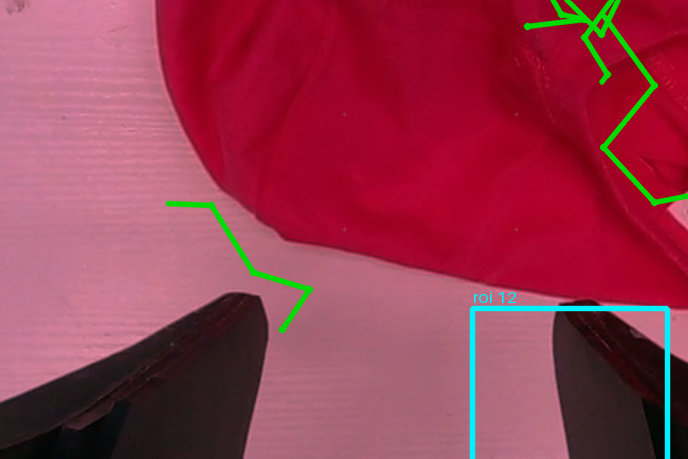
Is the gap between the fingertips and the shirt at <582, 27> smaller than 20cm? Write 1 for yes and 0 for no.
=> 1
